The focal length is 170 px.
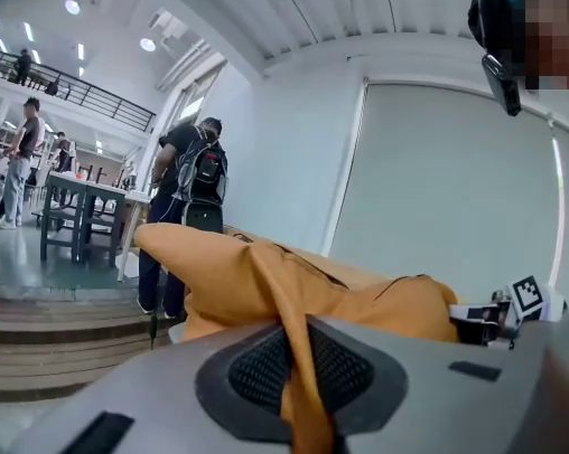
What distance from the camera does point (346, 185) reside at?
3.677ft

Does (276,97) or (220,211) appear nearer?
(220,211)

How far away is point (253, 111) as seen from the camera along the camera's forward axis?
153.2cm

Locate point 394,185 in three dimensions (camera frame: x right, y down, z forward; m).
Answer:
(0.711, -0.278, 0.957)

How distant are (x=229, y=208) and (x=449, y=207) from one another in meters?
1.64

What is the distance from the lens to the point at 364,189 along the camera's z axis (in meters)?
1.05

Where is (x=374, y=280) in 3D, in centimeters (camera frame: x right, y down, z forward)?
(45.7, 27.1, 77.0)

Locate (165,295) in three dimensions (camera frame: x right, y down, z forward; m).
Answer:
(-0.924, 0.523, 1.103)

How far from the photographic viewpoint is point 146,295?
1.02m

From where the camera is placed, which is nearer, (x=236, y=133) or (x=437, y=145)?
(x=437, y=145)

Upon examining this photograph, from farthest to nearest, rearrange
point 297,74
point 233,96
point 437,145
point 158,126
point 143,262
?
point 158,126 → point 233,96 → point 297,74 → point 143,262 → point 437,145

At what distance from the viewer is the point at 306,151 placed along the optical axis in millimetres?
1134

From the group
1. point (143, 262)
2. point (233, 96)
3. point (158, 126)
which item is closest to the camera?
point (143, 262)

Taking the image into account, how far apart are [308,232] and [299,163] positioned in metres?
0.49

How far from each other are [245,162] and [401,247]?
54.17 inches

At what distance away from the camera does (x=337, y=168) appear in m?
1.00

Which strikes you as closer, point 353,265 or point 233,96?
point 353,265

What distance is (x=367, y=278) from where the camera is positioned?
0.79m

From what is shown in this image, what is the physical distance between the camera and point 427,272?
792 mm

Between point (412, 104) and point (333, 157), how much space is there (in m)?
0.82

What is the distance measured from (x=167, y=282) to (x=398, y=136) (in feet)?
6.52

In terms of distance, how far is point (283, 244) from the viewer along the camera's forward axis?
1110 mm

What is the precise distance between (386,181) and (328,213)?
1.497 feet
